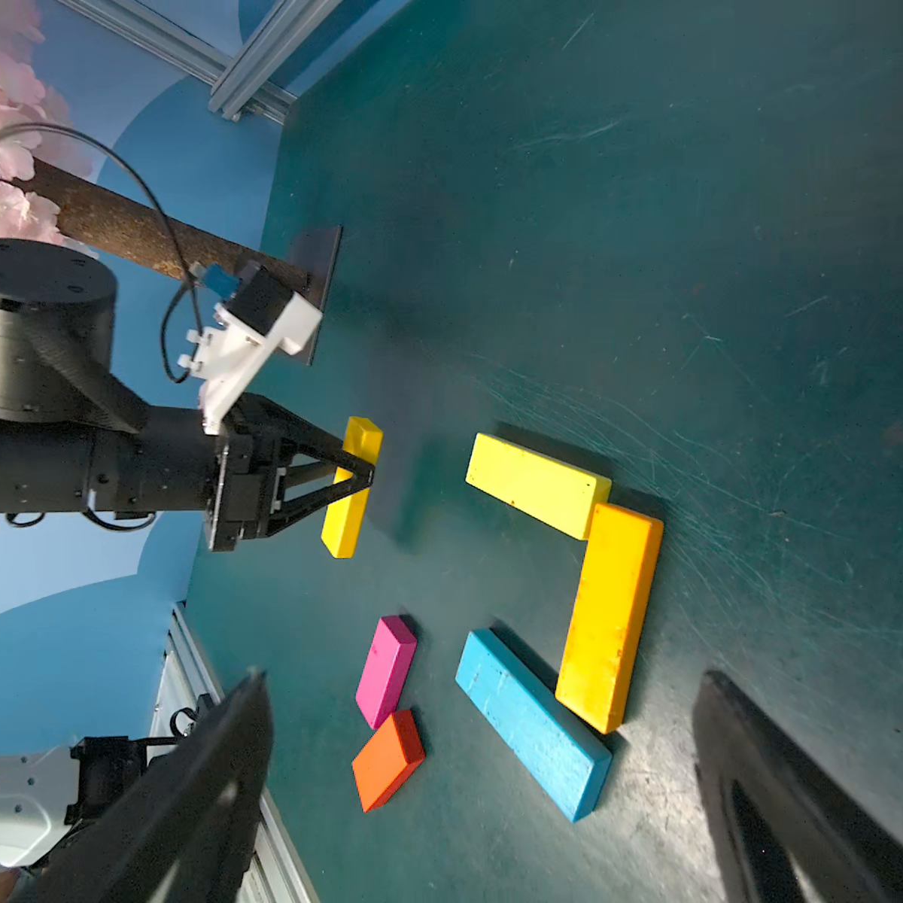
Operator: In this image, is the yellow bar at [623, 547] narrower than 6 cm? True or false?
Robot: true
